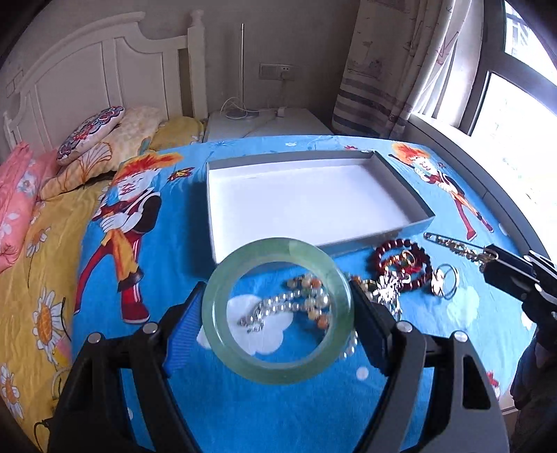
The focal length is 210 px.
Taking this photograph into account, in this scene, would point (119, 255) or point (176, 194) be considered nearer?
point (119, 255)

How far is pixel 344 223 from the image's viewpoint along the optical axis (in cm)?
25.9

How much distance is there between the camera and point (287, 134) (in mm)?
769

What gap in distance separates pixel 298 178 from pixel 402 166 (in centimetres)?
25.2

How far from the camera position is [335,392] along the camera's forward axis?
0.137m

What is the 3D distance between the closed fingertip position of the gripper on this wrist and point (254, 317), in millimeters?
67

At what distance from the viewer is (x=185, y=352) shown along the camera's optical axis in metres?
0.070

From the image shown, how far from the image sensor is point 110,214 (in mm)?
244

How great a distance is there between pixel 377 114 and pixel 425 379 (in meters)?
0.876

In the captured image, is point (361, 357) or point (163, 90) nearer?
point (361, 357)

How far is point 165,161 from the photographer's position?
1.104 feet

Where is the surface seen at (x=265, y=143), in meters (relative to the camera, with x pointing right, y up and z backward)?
(-0.024, 0.166, -0.389)

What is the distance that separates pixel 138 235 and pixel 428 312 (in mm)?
354

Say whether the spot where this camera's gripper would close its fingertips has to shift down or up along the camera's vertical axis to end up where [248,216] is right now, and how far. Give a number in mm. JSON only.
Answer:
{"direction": "up", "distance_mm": 50}

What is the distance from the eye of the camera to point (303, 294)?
0.191m

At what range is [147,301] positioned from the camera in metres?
0.176

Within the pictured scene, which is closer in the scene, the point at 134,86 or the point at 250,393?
the point at 250,393

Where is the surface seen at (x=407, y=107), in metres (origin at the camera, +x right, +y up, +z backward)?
(0.426, 0.403, -0.528)

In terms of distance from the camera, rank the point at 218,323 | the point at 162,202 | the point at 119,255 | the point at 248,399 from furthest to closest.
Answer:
the point at 162,202 > the point at 119,255 > the point at 248,399 > the point at 218,323

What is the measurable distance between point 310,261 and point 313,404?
0.128 metres

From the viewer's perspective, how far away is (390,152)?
1.393 ft

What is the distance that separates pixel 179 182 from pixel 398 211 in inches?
13.12

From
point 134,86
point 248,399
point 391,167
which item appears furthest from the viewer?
point 134,86

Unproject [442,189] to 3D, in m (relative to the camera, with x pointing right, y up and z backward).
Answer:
(0.350, 0.084, -0.351)

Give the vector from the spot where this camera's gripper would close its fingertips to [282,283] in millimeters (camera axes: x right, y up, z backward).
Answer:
(5, -17, -72)

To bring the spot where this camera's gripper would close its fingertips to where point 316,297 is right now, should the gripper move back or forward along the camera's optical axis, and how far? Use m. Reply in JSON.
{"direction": "forward", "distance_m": 0.057}

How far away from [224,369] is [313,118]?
1.035 m
